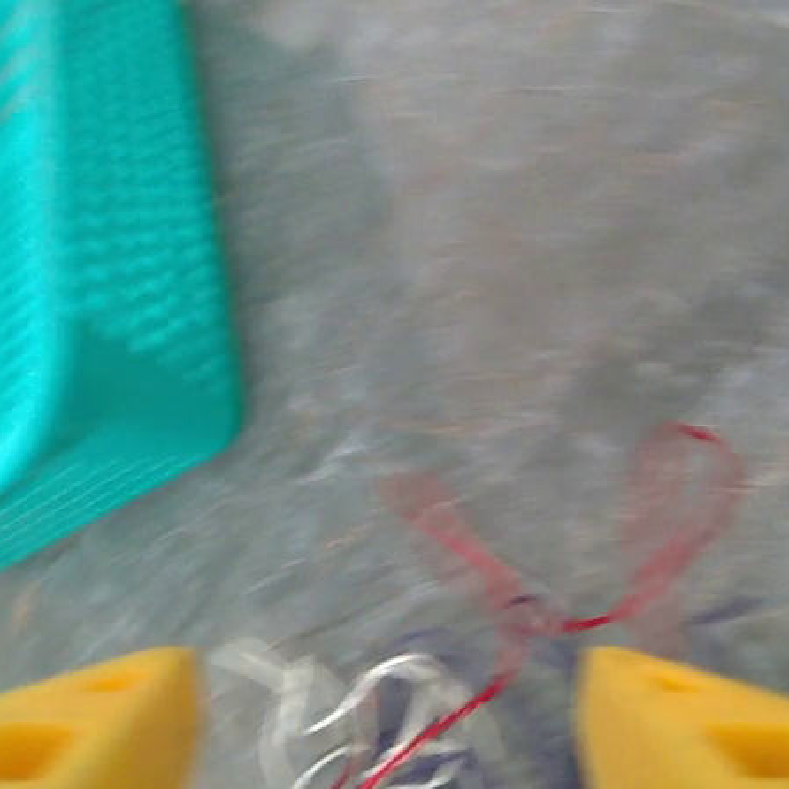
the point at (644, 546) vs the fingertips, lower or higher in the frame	higher
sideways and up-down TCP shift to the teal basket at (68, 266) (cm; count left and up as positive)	[9, 3]
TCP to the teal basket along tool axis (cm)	12
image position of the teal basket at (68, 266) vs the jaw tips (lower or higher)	higher
